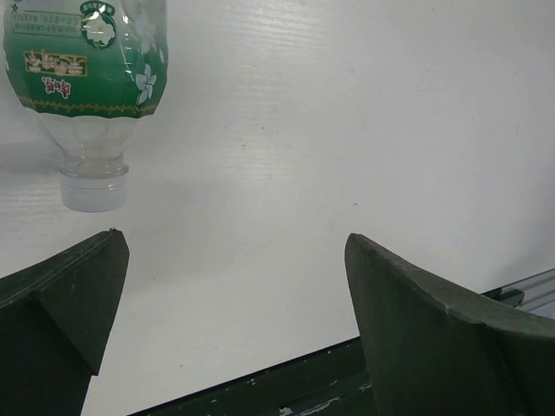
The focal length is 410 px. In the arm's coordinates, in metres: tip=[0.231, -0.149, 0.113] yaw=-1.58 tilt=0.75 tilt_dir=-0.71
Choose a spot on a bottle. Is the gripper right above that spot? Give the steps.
Bottle: pixel (85, 23)
Going straight down, the gripper lands at: (145, 169)
Error right in the picture ≈ -0.036 m
Error up in the picture ≈ 0.075 m
Picture right, in the arm's axes = (cos(yaw), sin(yaw)) = (cos(-1.58), sin(-1.58)) = (-0.009, -1.000)
Picture up, in the arm's axes = (-sin(yaw), cos(yaw)) = (1.000, -0.009)
Move = error right · picture right + error up · picture up = -0.036 · (-0.009, -1.000) + 0.075 · (1.000, -0.009) = (0.075, 0.035) m
New position = tip + move = (0.231, -0.149) + (0.075, 0.035) = (0.306, -0.114) m
Length of the move = √(0.075² + 0.035²) = 0.083 m
Lined up (within 0.02 m)? 0.083 ≥ 0.02, so no
